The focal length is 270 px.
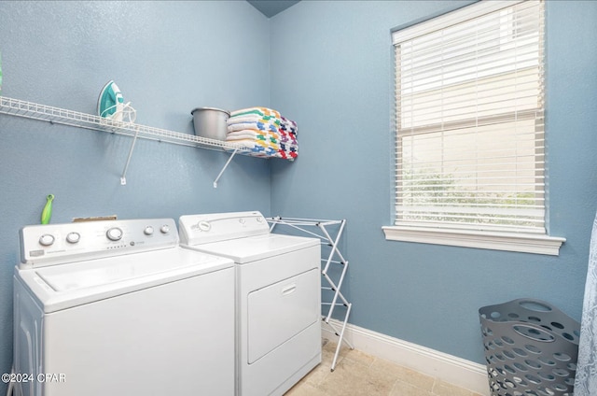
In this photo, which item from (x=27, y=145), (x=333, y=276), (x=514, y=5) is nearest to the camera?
(x=27, y=145)

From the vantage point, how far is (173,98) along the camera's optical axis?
1810 millimetres

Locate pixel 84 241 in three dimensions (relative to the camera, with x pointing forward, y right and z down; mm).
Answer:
(1255, -980, 199)

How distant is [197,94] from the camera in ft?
6.41

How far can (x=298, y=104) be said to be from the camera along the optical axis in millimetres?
2352

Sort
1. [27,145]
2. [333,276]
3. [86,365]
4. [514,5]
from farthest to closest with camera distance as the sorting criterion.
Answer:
1. [333,276]
2. [514,5]
3. [27,145]
4. [86,365]

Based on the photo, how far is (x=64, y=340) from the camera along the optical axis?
2.61 ft

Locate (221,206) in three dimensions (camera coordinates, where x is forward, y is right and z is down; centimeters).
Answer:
(212, -59, 7)

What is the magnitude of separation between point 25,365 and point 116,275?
1.48 ft

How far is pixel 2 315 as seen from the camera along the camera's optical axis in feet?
3.98

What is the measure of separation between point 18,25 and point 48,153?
0.58 metres

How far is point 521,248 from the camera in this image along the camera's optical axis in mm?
1455

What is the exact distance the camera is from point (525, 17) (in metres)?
1.51

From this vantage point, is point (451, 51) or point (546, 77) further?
point (451, 51)

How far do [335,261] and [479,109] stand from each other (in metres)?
1.39

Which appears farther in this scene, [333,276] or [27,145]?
[333,276]

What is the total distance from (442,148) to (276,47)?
5.64ft

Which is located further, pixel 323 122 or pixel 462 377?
pixel 323 122

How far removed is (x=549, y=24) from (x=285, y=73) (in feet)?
5.75

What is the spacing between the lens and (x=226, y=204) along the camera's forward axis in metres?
2.15

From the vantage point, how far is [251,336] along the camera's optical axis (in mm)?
1332

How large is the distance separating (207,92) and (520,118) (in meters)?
2.00

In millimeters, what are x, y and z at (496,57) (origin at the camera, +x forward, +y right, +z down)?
(1599, 1156, -819)
